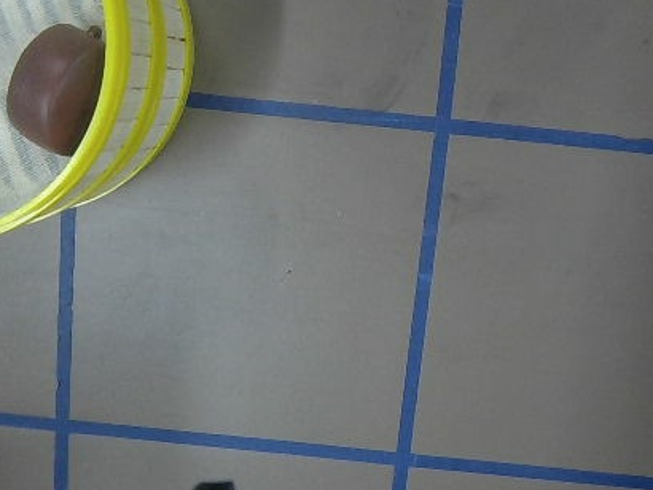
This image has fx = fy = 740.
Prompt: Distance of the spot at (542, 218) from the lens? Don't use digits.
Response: forty-eight centimetres

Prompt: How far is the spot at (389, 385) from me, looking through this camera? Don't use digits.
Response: fifty-two centimetres

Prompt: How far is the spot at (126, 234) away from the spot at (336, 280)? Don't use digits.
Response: fifteen centimetres

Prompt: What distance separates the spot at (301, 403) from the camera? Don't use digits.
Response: fifty-three centimetres

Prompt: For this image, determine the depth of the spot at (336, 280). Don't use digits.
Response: fifty-one centimetres

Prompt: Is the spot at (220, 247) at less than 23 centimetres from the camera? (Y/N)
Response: N

